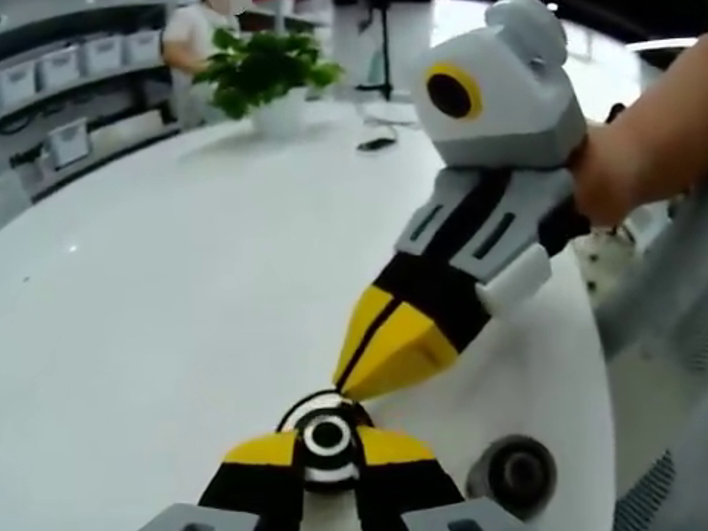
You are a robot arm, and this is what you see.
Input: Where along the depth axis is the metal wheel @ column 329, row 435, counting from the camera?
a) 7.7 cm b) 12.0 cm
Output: b
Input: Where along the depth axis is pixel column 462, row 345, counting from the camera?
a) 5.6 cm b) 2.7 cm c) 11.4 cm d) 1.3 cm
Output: c
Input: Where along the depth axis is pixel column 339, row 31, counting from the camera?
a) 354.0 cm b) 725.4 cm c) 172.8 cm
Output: a
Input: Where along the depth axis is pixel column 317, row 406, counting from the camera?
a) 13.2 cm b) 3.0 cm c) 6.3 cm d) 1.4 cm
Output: a
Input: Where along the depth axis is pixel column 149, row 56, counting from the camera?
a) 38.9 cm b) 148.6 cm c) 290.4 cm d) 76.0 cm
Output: b
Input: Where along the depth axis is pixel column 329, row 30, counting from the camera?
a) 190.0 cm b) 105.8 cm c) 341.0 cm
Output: c
